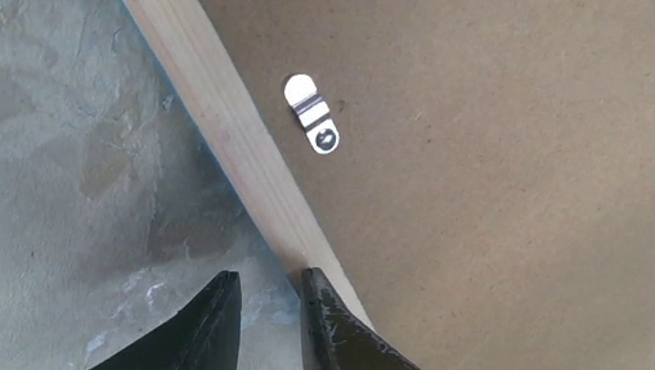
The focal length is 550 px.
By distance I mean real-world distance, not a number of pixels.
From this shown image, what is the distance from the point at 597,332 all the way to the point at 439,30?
14.8 cm

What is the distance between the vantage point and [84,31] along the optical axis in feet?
0.42

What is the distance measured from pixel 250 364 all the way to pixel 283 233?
5.3cm

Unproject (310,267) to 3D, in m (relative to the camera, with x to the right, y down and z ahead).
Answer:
(-0.005, 0.024, 0.159)

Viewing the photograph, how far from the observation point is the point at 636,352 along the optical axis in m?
0.24

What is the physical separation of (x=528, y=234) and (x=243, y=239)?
99 millimetres

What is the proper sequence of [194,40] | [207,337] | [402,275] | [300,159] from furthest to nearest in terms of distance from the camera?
[402,275] → [300,159] → [194,40] → [207,337]

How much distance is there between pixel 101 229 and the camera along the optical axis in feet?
0.47

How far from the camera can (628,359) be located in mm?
242

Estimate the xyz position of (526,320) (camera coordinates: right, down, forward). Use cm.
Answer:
(7.4, 5.1, 20.9)

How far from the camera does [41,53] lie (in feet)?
0.41

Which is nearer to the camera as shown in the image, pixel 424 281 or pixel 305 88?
pixel 305 88

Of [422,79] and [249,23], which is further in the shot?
[422,79]

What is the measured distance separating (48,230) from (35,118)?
0.03 m

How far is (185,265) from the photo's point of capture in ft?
0.51

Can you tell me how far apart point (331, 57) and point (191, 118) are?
4.0 centimetres

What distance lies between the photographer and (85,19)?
127mm

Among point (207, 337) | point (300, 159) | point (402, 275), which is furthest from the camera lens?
point (402, 275)

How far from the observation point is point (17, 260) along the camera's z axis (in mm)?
139

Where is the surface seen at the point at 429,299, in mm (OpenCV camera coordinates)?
(34, 39, 187)

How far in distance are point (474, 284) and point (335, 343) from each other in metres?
0.11

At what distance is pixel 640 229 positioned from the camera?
215 millimetres
